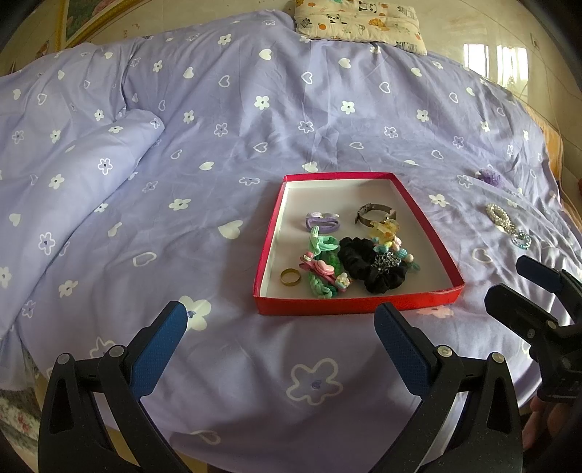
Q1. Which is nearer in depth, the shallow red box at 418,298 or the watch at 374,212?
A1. The shallow red box is in front.

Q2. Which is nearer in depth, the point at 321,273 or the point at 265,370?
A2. The point at 265,370 is in front.

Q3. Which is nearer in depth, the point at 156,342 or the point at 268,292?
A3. The point at 156,342 is in front.

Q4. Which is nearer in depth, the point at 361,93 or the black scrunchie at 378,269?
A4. The black scrunchie at 378,269 is in front.

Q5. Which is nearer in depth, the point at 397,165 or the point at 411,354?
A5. The point at 411,354 is in front.

